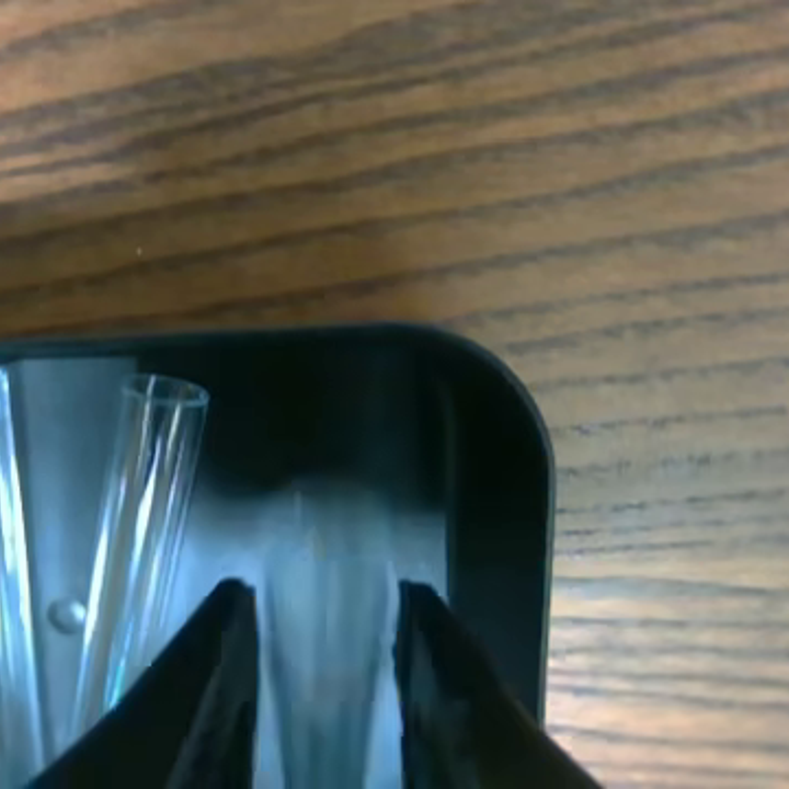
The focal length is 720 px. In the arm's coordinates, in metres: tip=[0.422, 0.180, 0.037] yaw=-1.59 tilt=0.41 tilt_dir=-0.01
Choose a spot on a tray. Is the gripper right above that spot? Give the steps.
Tray: pixel (489, 505)
Spot straight below the gripper: (348, 503)
Gap right in the picture: about 0.028 m
Gap up in the picture: about 0.000 m
Picture right, in the arm's axes = (cos(yaw), sin(yaw)) = (cos(-1.59), sin(-1.59)) = (-0.019, -1.000)
Picture up, in the arm's axes = (-sin(yaw), cos(yaw)) = (1.000, -0.019)
Move = gap right * picture right + gap up * picture up = 0.028 * (-0.019, -1.000) + 0.000 * (1.000, -0.019) = (-0.001, -0.028) m
Target = tip + move = (0.422, 0.180) + (-0.001, -0.028) = (0.421, 0.152) m
Distance to move = sqrt((-0.001)^2 + (-0.028)^2) = 0.028 m
Lined up (within 0.02 m)? 0.028 >= 0.02, so no
